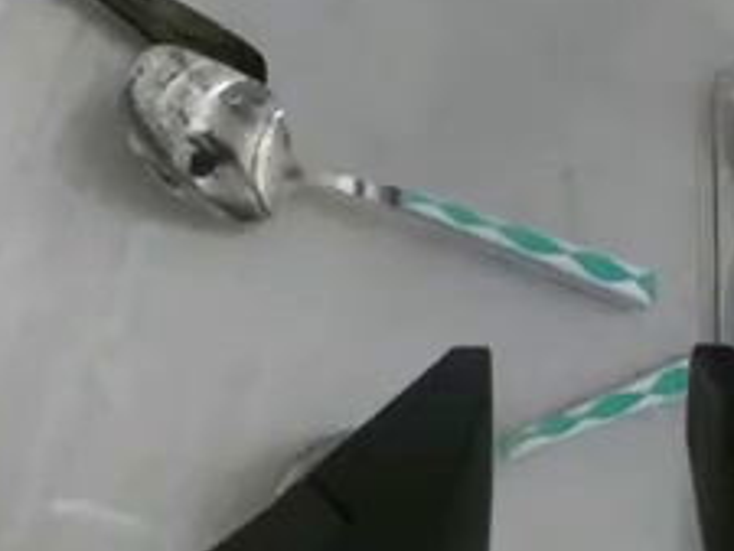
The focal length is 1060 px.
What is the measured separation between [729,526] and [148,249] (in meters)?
0.172

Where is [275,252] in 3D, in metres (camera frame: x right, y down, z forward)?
(-0.021, -0.006, 0.259)

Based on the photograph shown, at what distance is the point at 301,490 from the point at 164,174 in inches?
6.62

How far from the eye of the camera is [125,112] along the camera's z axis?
0.229 m

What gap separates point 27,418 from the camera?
0.718ft

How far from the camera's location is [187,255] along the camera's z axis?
246 mm

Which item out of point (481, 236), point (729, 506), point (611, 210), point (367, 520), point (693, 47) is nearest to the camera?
point (367, 520)

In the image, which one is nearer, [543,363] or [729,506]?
[729,506]

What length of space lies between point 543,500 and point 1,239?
6.04 inches

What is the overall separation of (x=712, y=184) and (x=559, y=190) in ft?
0.258

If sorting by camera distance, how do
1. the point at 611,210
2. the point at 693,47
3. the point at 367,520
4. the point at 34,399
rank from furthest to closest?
1. the point at 693,47
2. the point at 611,210
3. the point at 34,399
4. the point at 367,520

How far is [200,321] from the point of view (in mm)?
244

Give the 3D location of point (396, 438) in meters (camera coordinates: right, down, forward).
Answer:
(0.003, 0.012, 0.082)

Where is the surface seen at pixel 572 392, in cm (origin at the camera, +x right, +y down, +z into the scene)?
(6.0, 3.4, 30.3)

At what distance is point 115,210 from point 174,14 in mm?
48

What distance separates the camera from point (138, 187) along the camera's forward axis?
0.243 m

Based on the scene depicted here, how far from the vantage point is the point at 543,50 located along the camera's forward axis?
0.331m

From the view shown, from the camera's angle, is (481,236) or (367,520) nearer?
(367,520)

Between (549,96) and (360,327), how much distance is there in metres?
0.109

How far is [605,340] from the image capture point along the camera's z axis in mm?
315

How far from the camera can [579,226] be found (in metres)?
0.321

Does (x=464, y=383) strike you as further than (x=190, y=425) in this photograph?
No

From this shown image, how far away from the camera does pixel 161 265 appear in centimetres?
24.2
